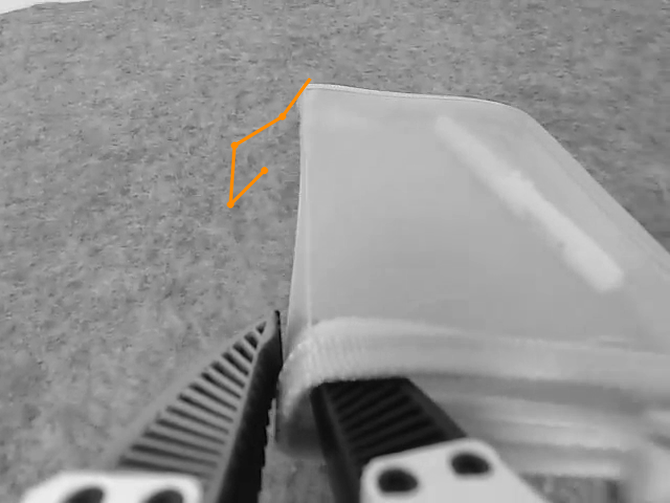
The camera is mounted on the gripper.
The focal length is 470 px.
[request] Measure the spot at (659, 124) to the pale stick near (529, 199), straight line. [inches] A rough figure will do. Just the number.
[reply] 3
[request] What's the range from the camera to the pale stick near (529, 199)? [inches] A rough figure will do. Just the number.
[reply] 9
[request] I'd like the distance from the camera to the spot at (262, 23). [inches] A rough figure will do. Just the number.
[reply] 12
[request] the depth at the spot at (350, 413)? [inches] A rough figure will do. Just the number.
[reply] 3
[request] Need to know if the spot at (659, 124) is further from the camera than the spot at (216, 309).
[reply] yes
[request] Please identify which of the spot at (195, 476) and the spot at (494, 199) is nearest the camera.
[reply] spot at (195, 476)
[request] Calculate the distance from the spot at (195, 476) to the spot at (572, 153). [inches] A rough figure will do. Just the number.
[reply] 9
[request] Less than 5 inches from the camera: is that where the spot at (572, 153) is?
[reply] no
